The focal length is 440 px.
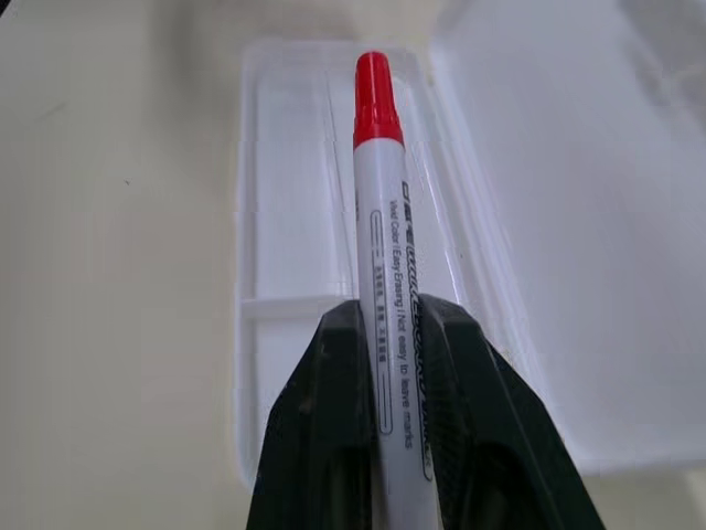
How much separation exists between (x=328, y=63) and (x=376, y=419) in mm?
216

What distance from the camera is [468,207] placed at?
19.8 centimetres

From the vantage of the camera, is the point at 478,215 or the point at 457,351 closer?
the point at 457,351

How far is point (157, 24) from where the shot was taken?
24.2 centimetres

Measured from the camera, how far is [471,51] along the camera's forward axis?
20.7 centimetres

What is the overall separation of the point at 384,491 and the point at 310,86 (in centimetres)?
20.7

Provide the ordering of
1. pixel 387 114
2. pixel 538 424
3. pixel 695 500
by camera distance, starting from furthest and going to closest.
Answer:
pixel 695 500
pixel 387 114
pixel 538 424

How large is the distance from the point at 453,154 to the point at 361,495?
18.1cm

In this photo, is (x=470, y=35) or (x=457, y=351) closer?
(x=457, y=351)

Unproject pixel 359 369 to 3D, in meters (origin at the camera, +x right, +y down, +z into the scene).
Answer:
(0.002, 0.017, 0.069)

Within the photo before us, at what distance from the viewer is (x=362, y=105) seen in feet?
0.372

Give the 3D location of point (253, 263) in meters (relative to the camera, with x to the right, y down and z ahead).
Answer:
(-0.038, -0.001, 0.181)

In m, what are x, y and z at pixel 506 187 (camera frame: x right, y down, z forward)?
(0.069, -0.033, 0.184)

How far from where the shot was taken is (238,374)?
160mm

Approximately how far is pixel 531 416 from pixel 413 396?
0.022 metres

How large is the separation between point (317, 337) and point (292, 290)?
3.76 inches

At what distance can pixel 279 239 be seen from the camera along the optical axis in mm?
186

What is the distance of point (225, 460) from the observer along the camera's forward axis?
5.76 inches

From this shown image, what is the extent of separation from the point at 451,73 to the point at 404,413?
0.197m

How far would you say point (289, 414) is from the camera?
0.212 feet

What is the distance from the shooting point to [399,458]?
75mm

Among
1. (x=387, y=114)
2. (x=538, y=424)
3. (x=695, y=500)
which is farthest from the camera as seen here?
(x=695, y=500)
